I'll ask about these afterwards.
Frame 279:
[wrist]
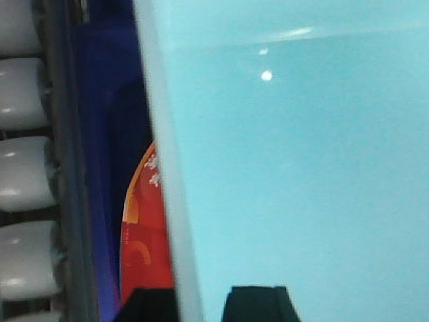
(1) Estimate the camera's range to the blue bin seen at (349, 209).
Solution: 20.9 centimeters
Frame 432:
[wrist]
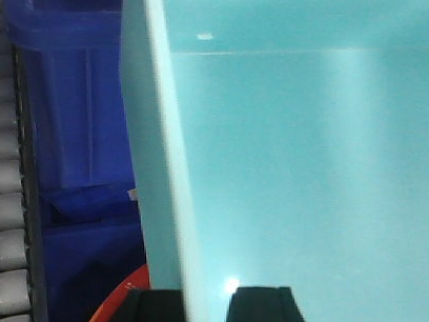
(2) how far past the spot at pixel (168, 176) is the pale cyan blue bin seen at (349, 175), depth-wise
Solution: 11.2 centimeters
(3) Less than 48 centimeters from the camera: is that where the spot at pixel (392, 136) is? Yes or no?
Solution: yes
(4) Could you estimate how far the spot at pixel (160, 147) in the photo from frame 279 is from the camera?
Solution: 10.6 centimeters
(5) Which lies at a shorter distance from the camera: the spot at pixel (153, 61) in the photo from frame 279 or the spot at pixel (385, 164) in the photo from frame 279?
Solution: the spot at pixel (153, 61) in the photo from frame 279
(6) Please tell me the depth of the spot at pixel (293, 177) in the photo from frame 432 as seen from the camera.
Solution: 22.3 centimeters
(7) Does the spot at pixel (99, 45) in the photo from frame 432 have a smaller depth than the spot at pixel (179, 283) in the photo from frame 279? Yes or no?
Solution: no
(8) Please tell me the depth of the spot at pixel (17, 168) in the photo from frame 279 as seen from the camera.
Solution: 22.2 centimeters
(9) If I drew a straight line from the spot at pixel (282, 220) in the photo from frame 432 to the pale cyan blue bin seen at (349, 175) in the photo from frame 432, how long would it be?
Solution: 3.8 centimeters
